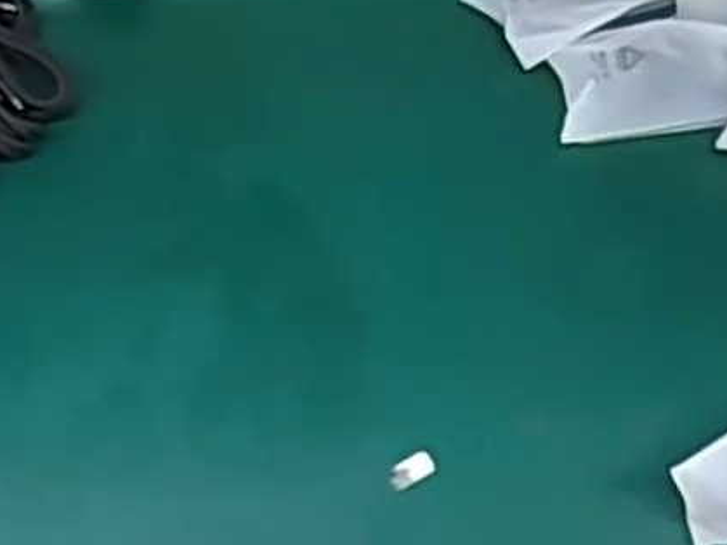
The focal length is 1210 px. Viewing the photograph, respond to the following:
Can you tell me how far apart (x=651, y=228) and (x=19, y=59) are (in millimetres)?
312

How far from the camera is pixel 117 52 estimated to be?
2.031 ft

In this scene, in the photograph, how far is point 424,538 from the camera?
1.746ft

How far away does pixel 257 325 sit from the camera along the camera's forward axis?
0.561m

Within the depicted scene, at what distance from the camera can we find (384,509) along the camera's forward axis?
21.03 inches

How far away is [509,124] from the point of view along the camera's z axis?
23.73 inches

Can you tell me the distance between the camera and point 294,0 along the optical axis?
0.632 meters

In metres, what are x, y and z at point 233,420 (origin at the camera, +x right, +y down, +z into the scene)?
(-0.060, 0.068, 0.543)

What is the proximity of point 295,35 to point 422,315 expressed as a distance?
6.55 inches

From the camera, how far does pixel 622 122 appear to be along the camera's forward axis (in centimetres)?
60.0

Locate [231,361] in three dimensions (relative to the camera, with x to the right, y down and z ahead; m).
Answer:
(-0.062, 0.041, 0.553)

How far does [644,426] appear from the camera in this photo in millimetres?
568

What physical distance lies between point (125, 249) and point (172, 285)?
0.100ft

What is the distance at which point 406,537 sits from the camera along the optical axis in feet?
1.745

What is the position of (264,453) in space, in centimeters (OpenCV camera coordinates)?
(-4.5, 8.2, 53.8)

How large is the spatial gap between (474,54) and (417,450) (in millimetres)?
203

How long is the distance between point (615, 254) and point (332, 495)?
0.179 m
